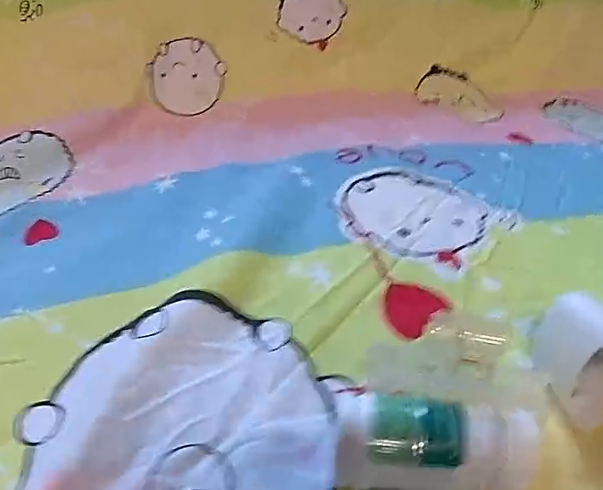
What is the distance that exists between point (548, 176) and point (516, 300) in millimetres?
185

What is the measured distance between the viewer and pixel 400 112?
50.2cm

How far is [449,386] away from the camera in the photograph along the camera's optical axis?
0.639 feet

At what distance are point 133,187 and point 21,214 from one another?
88mm

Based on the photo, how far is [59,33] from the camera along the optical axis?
1.424 feet

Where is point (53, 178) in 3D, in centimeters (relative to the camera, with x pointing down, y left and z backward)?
(-6.2, 19.8, -38.9)

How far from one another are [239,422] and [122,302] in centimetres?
10.5

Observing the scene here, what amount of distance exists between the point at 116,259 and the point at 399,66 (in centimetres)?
38.0

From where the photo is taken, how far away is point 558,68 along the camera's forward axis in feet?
1.902

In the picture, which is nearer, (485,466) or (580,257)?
(485,466)

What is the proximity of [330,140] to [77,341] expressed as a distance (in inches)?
10.69

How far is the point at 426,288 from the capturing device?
29.5 cm

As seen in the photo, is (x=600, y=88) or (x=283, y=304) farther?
(x=600, y=88)

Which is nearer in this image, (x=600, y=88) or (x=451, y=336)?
(x=451, y=336)

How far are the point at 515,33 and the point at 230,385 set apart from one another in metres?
0.560

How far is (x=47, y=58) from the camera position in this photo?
429 mm

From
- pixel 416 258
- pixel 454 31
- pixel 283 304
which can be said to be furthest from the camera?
pixel 454 31

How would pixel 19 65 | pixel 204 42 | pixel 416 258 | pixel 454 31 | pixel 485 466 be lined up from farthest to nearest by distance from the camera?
pixel 454 31 → pixel 204 42 → pixel 19 65 → pixel 416 258 → pixel 485 466

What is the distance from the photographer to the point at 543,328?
0.792ft

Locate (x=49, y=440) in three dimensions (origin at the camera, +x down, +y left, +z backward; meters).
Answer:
(0.083, 0.112, -0.200)

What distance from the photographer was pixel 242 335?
0.262 metres

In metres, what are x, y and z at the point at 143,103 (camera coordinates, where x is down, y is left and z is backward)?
(-0.137, 0.143, -0.461)

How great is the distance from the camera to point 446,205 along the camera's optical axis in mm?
365
